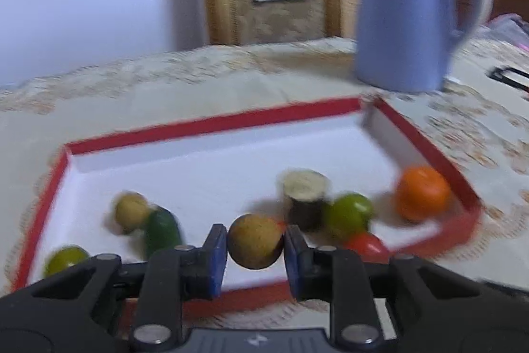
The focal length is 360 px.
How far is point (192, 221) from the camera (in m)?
0.26
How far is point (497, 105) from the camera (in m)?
0.41
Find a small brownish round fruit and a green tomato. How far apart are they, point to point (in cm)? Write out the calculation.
Small brownish round fruit: at (133, 209), depth ≈ 23.9 cm
Green tomato: at (347, 218), depth ≈ 21.9 cm
Offset in the image plane ≈ 14.6 cm
Depth offset = 23.9 − 21.9 = 2.0 cm
Total distance = √(offset in the image plane² + depth offset²) = √(14.6² + 2.0²) = 14.7 cm
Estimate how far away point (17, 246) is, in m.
0.23
